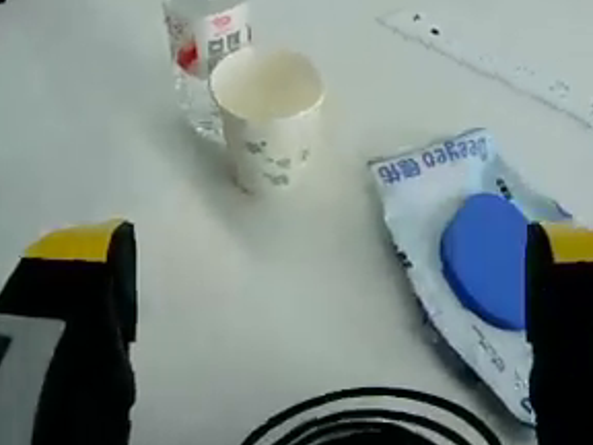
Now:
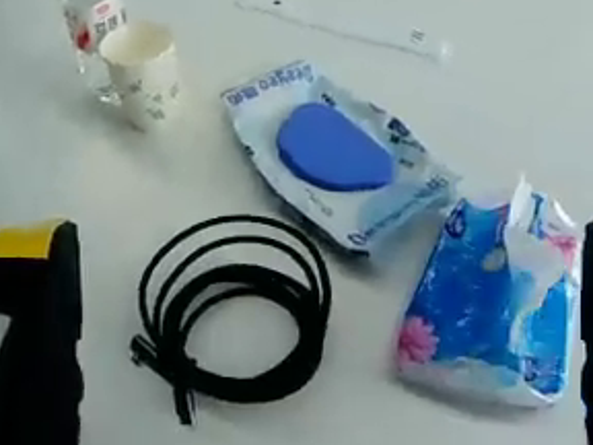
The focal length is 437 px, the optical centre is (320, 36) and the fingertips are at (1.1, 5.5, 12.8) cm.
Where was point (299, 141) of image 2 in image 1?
[468, 251]
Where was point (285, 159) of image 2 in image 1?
[449, 279]
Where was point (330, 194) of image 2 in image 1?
[503, 336]
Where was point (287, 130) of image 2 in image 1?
[454, 233]
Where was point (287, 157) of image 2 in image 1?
[452, 275]
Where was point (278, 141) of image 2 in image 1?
[443, 248]
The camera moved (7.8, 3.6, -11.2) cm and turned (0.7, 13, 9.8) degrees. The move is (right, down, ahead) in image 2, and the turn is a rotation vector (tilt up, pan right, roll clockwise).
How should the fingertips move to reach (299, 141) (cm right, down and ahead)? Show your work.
In image 1: (468, 251)
Lens distortion: too large to triangulate
Estimated depth ≈ 36.8 cm
Right of the camera ≈ -1.8 cm
Down from the camera ≈ 9.0 cm
Offset = (right, down, depth) - fingertips = (-1.8, 9.0, 36.8) - (1.1, 5.5, 12.8) = (-2.9, 3.5, 24.0) cm
Would closing now pinch that exact spot? no
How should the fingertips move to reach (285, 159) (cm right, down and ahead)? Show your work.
In image 1: (449, 279)
Lens distortion: too large to triangulate
Estimated depth ≈ 35.3 cm
Right of the camera ≈ -3.0 cm
Down from the camera ≈ 10.2 cm
Offset = (right, down, depth) - fingertips = (-3.0, 10.2, 35.3) - (1.1, 5.5, 12.8) = (-4.1, 4.7, 22.5) cm
Would closing now pinch that exact spot? no
